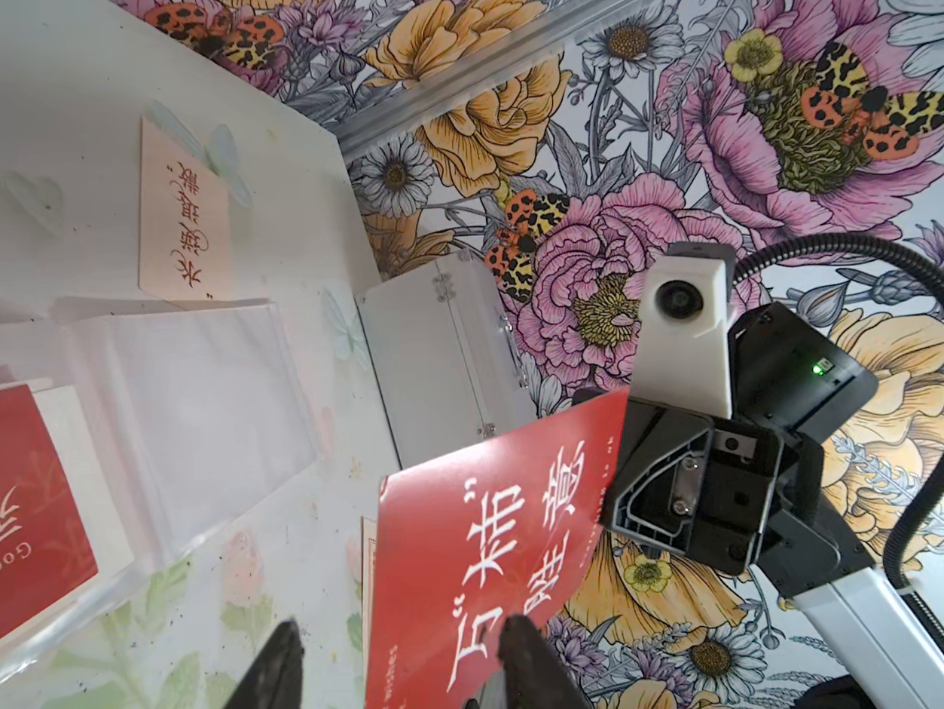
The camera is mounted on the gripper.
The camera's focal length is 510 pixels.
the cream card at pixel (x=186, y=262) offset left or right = 17.3 centimeters left
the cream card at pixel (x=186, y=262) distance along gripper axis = 32.3 centimeters
